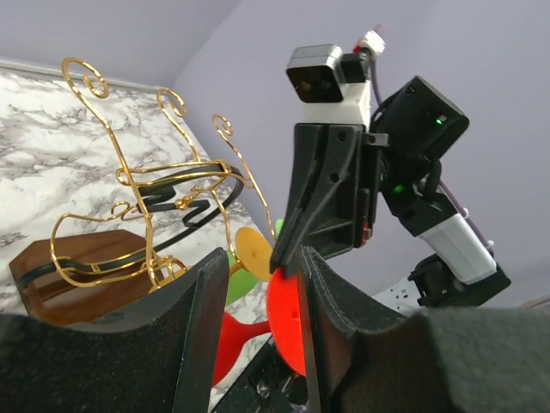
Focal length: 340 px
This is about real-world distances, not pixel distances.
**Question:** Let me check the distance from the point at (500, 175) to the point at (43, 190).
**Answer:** Around 34.9 inches.

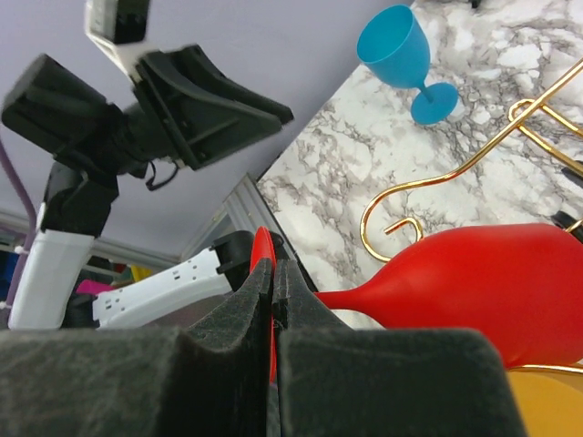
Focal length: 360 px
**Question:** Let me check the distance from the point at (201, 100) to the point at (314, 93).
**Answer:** Around 20.2 inches.

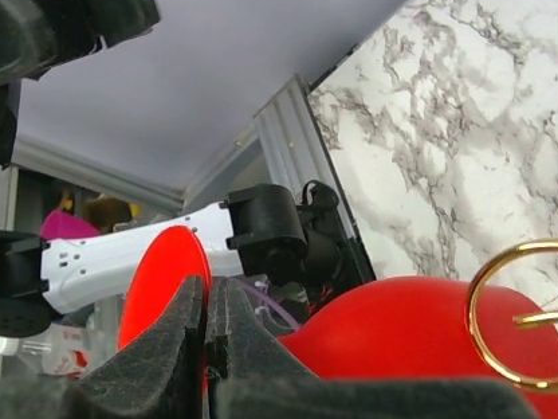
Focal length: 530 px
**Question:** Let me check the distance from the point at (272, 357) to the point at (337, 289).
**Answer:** Around 19.9 inches.

